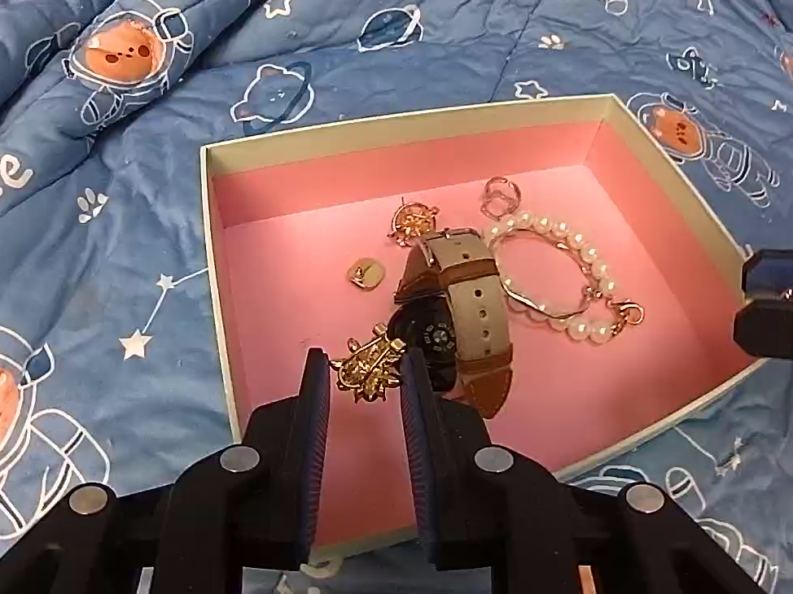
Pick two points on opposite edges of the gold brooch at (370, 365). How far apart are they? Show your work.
Real span ≈ 2.5 cm
Endpoints: (348, 391), (393, 339)
Apparent span = √((393 − 348)² + (391 − 339)²) = 69 px
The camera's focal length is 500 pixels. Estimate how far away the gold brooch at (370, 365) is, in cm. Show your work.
Depth = focal length × real span / apparent span = 500 × 2.5 / 69 = 18.1 cm
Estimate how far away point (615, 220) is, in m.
0.233
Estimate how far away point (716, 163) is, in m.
0.265
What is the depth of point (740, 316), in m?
0.103
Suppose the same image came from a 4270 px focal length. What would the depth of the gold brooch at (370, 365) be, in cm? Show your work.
Depth = focal length × real span / apparent span = 4270 × 2.5 / 69 = 154.7 cm
